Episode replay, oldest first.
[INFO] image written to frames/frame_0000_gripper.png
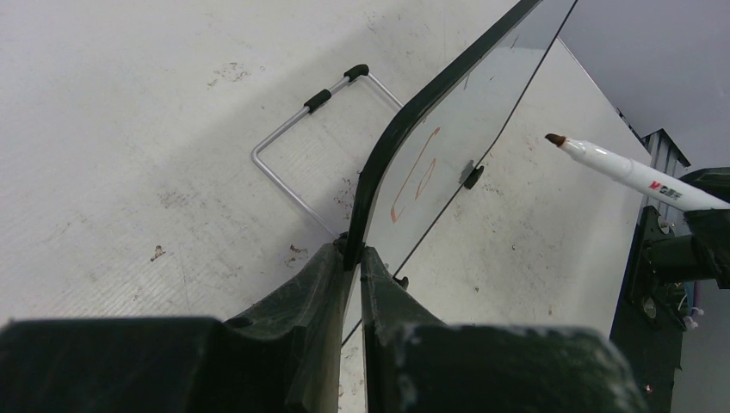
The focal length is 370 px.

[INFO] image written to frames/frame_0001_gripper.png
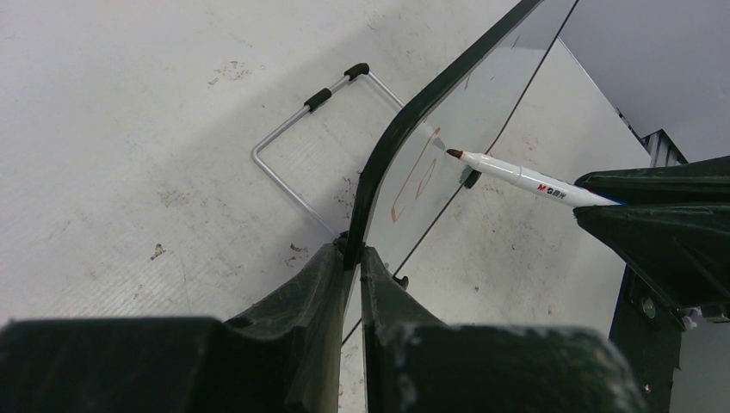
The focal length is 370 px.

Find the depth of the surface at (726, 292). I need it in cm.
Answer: 17.9
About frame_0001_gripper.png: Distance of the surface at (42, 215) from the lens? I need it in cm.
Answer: 22.0
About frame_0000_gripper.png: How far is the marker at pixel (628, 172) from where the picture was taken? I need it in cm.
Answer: 14.1
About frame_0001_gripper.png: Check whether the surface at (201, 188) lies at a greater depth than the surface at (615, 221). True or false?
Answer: true
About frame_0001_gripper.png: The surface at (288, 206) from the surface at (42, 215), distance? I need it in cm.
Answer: 15.4
